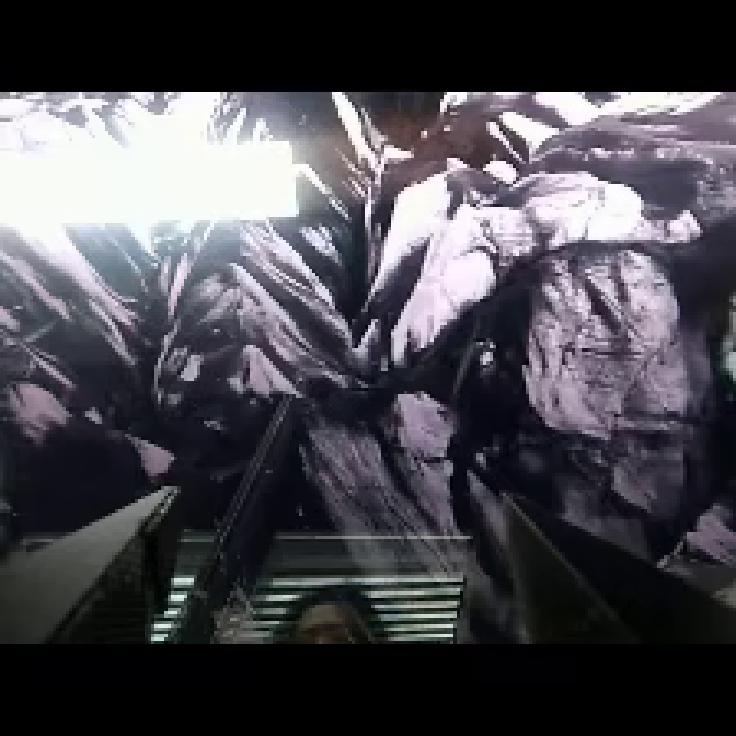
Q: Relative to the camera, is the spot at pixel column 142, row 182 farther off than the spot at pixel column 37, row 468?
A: No.
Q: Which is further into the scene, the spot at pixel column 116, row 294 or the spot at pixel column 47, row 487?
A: spot at pixel column 47, row 487
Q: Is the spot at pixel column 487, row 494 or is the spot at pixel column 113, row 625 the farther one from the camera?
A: spot at pixel column 487, row 494
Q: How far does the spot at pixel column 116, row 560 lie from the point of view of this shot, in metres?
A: 0.129
